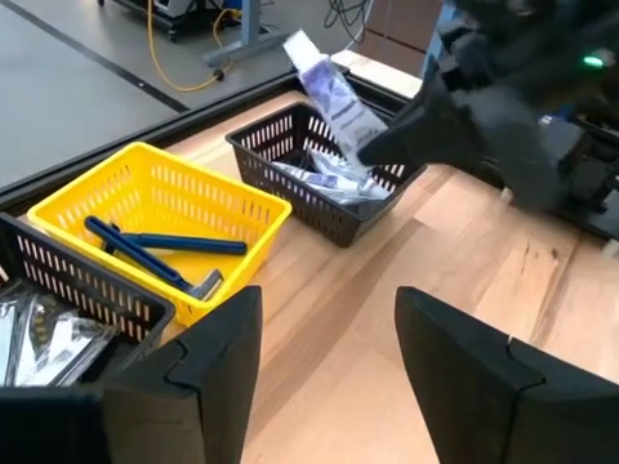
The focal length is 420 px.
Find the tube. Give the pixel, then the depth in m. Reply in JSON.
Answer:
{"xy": [328, 84], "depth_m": 0.262}

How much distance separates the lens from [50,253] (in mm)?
266

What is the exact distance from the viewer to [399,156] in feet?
0.890

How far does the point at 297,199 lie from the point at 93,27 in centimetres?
309.4

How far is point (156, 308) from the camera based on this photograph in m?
0.245

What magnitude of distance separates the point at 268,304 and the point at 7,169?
1.840 metres

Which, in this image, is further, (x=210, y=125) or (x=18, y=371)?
(x=210, y=125)

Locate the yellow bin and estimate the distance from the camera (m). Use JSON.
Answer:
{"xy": [156, 168], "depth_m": 0.347}

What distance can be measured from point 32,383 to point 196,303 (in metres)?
0.105

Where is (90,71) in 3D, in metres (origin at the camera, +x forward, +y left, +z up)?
(2.322, 1.244, 0.913)

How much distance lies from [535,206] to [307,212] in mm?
199

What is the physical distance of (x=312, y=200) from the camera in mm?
350

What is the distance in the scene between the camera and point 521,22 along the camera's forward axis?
0.683 feet

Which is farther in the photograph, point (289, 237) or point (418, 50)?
point (418, 50)

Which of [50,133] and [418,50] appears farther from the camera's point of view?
[418,50]

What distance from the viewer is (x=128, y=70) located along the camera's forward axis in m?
2.374

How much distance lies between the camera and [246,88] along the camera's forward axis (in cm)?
51.8

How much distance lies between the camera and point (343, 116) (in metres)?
0.270

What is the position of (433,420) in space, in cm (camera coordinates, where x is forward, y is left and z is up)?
(8.5, -2.5, -3.8)
